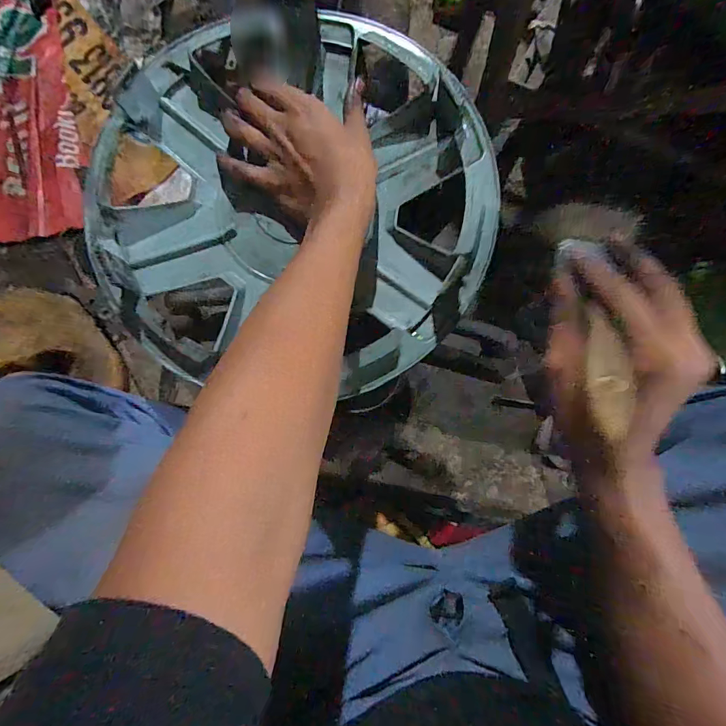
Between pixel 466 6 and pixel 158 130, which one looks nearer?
pixel 158 130

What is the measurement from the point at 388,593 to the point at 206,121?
0.479 m

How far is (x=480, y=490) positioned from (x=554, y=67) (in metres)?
0.764

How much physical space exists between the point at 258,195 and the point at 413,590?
0.395 metres

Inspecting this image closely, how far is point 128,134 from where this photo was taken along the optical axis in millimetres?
358

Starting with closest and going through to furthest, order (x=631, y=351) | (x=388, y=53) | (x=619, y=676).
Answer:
(x=631, y=351) < (x=619, y=676) < (x=388, y=53)

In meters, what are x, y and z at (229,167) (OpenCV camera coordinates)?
(-0.120, -0.176, 0.368)

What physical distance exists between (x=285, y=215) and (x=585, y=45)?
65.6 cm

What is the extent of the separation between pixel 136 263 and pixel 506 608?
1.486 ft

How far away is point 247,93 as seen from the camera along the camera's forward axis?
0.337 metres

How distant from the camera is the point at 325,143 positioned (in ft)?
1.080

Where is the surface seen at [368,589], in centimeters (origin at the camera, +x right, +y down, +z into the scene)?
(0.5, 21.2, 38.2)

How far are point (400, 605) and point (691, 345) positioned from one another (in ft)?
1.054

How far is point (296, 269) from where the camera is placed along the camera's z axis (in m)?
0.270

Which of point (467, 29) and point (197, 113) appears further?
point (467, 29)

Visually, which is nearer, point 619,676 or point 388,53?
point 619,676

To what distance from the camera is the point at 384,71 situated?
14.54 inches

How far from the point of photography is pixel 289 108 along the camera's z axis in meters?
0.328

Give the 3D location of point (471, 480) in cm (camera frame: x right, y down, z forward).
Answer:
(20.2, 21.6, 75.1)

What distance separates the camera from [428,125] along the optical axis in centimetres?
37.2

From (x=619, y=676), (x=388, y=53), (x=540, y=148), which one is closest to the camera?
(x=619, y=676)

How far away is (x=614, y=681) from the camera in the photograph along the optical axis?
29.9 cm

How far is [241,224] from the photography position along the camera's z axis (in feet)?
1.241
